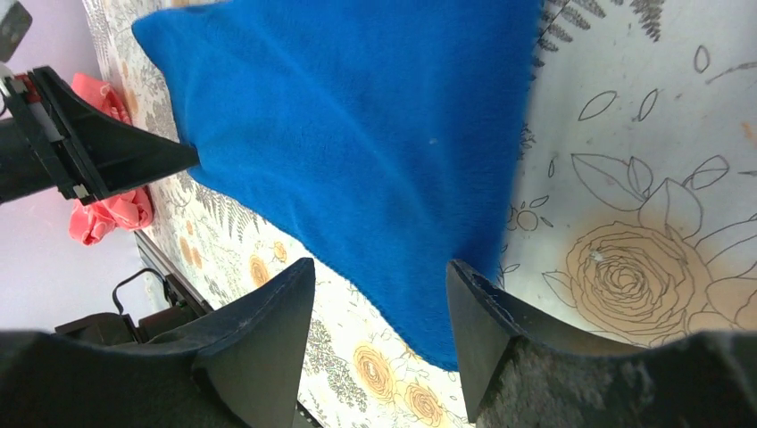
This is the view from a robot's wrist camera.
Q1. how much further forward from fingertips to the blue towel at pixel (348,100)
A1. I'd say 3.1 in.

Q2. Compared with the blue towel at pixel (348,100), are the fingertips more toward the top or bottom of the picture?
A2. The fingertips are nearer the bottom of the picture than the blue towel at pixel (348,100).

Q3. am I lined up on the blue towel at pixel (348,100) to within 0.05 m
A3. Yes

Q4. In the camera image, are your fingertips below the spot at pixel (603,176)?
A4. Yes.

